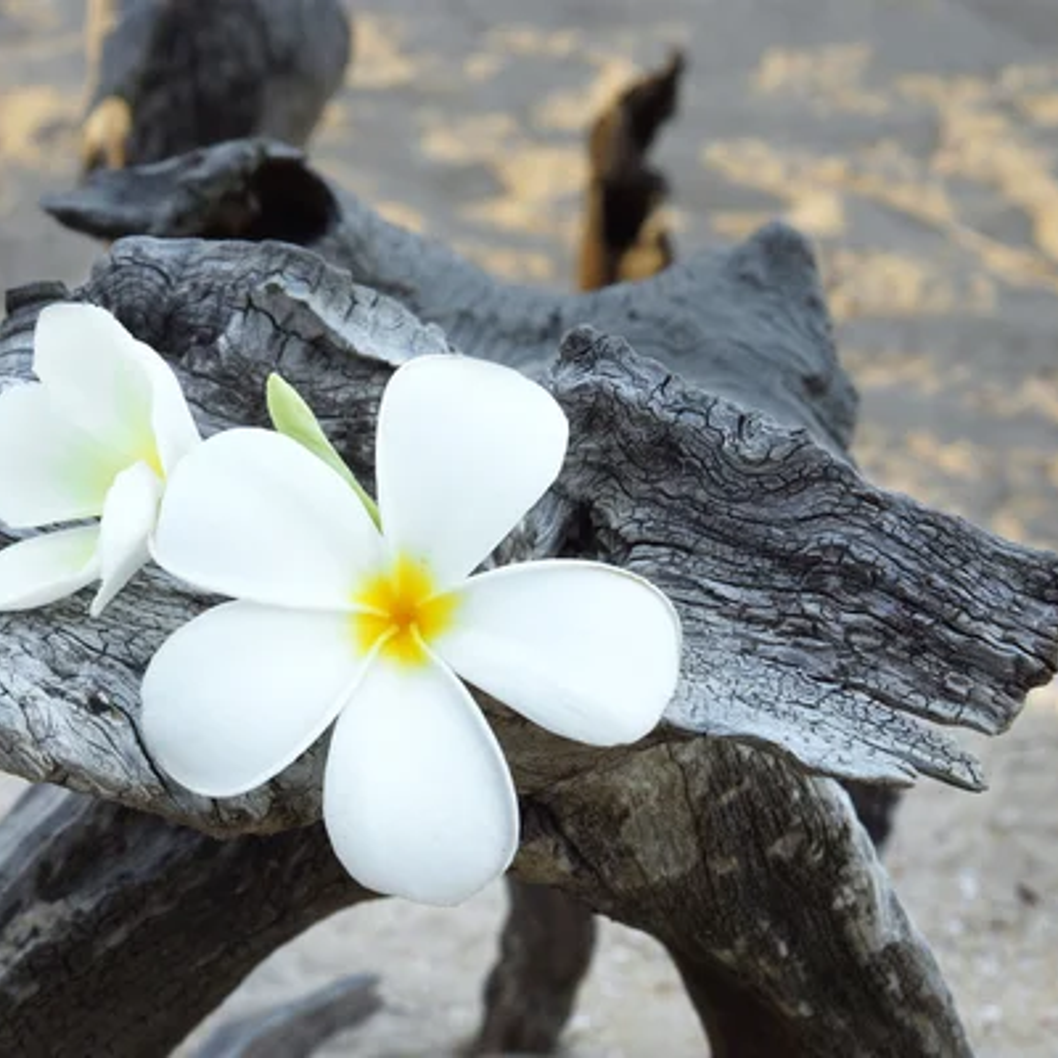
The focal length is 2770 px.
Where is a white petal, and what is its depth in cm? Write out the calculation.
Pixel: (419, 786)
Opposite edges: (387, 662), (445, 903)
Size in pixels = sqrt((445 - 387)**2 + (903 - 662)**2) = 248 px
Physical size ~ 3.4 cm
Depth = focal length * physical size / size in pixels = 2770 * 3.4 / 248 = 38.0 cm
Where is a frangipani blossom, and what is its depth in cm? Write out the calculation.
Pixel: (398, 625)
Opposite edges: (154, 657), (667, 604)
Size in pixels = sqrt((667 - 154)**2 + (657 - 604)**2) = 516 px
Physical size ~ 7.3 cm
Depth = focal length * physical size / size in pixels = 2770 * 7.3 / 516 = 39.2 cm
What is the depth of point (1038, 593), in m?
0.43
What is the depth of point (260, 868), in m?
0.53
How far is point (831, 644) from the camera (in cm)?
43.8
